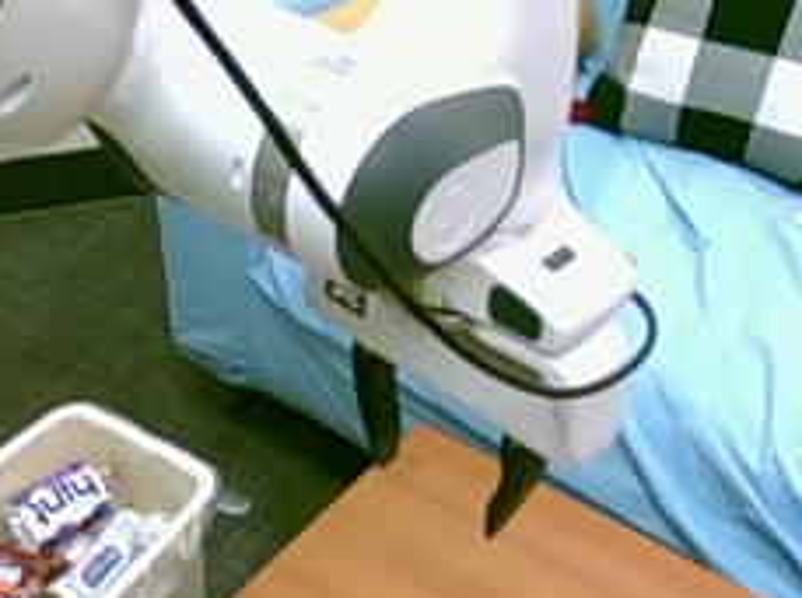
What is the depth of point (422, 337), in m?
0.749
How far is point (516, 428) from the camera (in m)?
0.742
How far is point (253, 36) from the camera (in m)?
0.586
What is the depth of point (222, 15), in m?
0.595
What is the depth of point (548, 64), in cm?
60.3
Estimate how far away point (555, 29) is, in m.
0.595
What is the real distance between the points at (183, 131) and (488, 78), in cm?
13.1
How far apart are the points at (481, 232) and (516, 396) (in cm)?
13.8
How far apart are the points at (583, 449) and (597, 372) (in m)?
0.044
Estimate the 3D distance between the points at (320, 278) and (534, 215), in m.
0.162
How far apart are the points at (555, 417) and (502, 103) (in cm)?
18.4
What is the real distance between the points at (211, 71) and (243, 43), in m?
0.018
